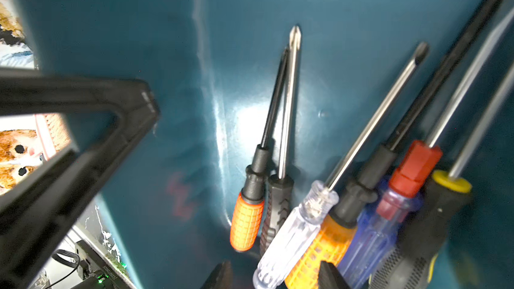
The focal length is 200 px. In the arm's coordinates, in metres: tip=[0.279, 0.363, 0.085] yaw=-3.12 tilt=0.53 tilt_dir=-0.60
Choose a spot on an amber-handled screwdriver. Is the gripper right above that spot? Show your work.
Amber-handled screwdriver: at (326, 247)
Going straight down, the gripper lands at: (293, 248)
Error right in the image ≈ 0.017 m
Error up in the image ≈ 0.004 m
Image right, in the arm's axes = (cos(yaw), sin(yaw)) = (cos(-3.12), sin(-3.12)) = (-1.000, -0.022)
Image up, in the arm's axes = (-sin(yaw), cos(yaw)) = (0.022, -1.000)
Move = error right × image right + error up × image up = 0.017 × (-1.000, -0.022) + 0.004 × (0.022, -1.000) = (-0.017, -0.004) m
Target = tip + move = (0.279, 0.363) + (-0.017, -0.004) = (0.262, 0.359) m
Distance to move = √((-0.017)² + (-0.004)²) = 0.017 m
Lined up (within 0.02 m)? 0.017 < 0.02, so yes
